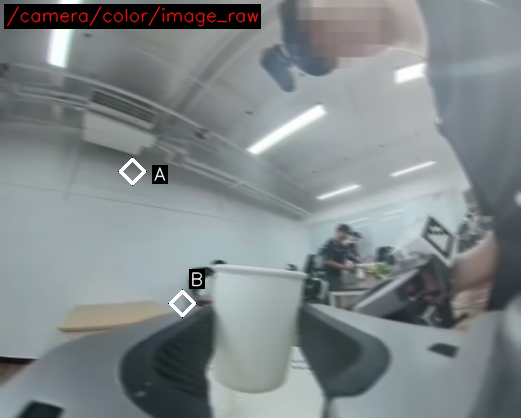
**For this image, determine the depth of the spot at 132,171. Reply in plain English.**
Close to 2.11 metres.

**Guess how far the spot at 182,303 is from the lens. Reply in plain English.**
It's roughly 2.06 metres from the lens.

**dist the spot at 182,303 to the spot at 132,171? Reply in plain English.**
Roughly 2.25 metres.

